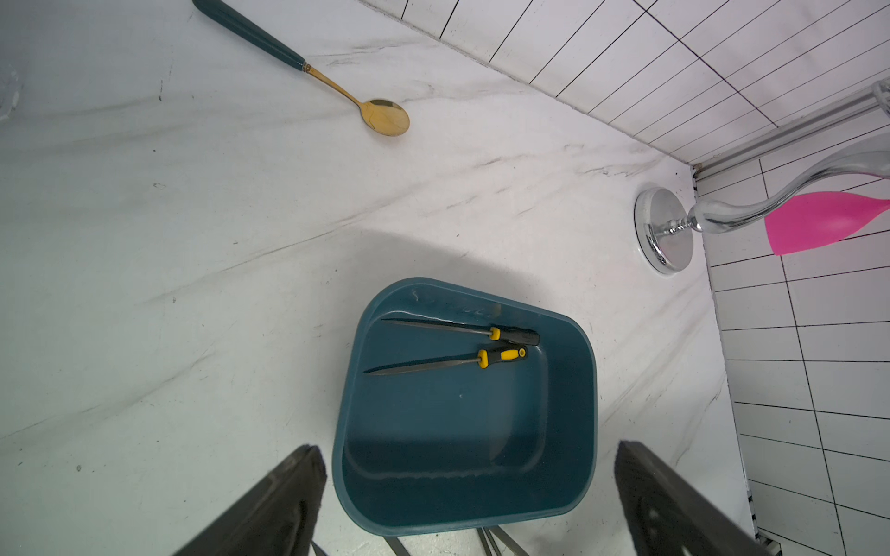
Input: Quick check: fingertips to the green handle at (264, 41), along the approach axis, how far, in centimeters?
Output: ~27.0 cm.
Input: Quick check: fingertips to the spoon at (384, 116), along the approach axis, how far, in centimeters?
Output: ~29.4 cm.
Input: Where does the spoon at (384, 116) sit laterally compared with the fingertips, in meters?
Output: 0.076 m to the left.
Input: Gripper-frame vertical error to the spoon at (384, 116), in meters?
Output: 0.083 m up.
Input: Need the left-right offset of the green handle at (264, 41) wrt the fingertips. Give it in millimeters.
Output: 171 mm to the left.
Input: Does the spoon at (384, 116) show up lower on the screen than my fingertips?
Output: No.
